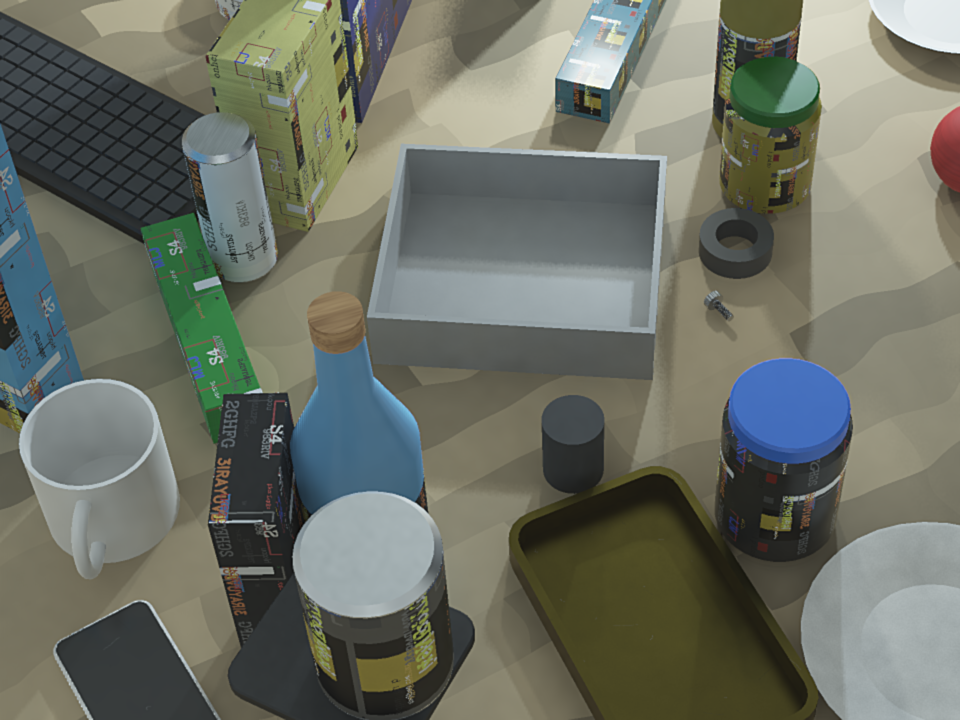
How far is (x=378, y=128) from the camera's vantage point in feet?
5.037

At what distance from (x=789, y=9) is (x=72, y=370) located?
590 mm

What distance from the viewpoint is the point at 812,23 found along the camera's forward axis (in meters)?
1.595

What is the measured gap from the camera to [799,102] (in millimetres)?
1379

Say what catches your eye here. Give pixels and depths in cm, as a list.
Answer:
- can (230, 195): 135.6 cm

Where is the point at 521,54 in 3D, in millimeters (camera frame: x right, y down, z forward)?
(35, -258, 1586)

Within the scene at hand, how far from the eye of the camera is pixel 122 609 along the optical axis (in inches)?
48.82

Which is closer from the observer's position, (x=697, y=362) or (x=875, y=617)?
(x=875, y=617)

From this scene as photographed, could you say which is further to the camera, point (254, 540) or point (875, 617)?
point (875, 617)

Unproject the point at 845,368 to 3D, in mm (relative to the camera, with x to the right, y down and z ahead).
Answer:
(264, 6, 1354)

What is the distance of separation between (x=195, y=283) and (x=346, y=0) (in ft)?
0.824

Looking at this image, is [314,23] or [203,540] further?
[314,23]

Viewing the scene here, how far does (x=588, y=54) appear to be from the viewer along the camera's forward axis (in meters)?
1.526

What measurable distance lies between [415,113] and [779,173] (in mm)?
314

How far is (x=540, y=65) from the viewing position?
1.576m

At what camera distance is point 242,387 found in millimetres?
1316

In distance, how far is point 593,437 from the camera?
4.114ft

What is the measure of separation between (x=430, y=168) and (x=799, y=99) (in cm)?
28.7
